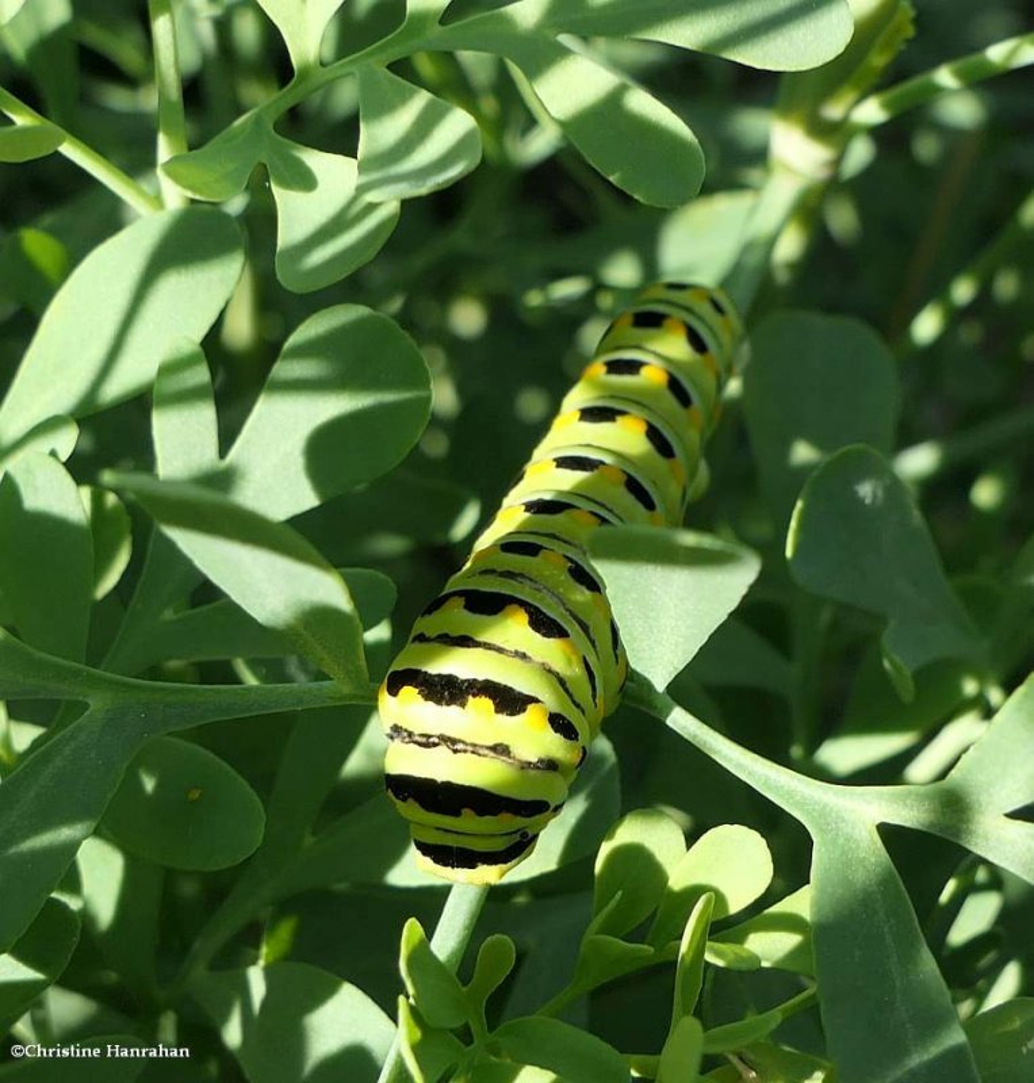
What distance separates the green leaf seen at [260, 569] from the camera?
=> 12.7 cm.
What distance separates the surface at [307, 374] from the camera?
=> 13.8 cm.
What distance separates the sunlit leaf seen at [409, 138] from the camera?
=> 13.5 cm.
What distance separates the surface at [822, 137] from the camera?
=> 18.8 cm.
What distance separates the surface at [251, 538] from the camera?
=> 12.3 cm.
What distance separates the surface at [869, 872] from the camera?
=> 13.5 cm.
